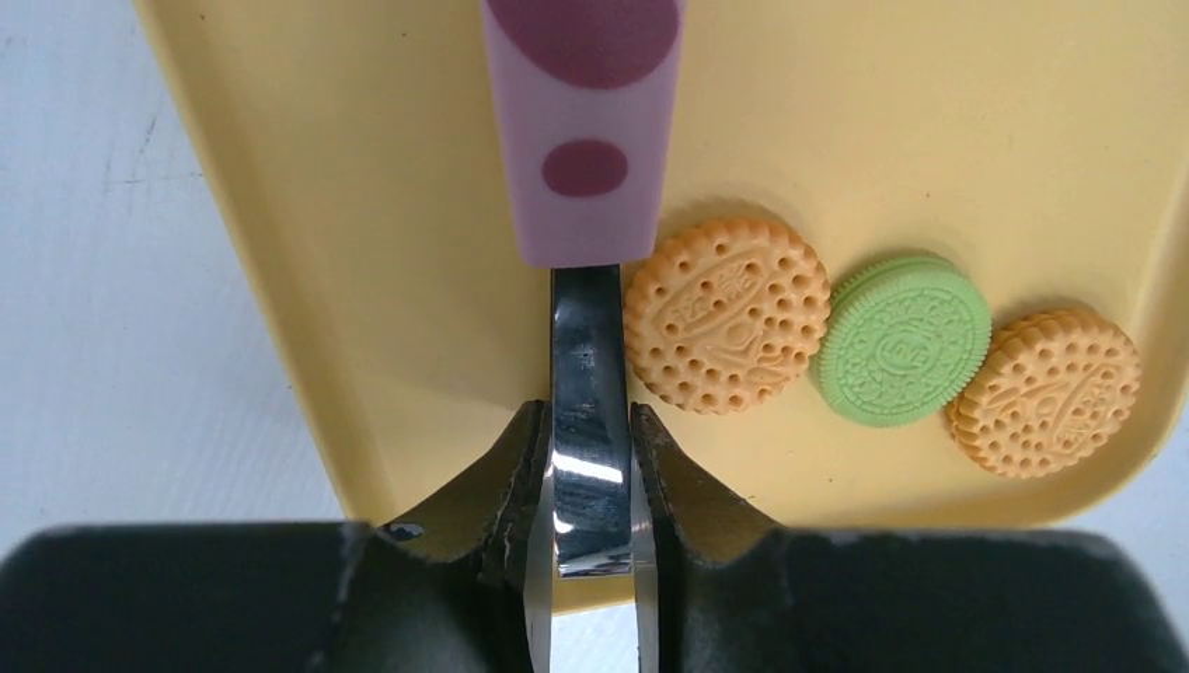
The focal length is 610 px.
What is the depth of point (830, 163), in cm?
13.6
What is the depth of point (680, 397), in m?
0.146
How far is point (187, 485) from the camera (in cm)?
15.6
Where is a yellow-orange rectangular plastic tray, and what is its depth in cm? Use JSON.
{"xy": [959, 129], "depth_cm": 13.5}
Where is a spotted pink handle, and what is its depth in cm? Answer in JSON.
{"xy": [579, 52], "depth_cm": 7.3}
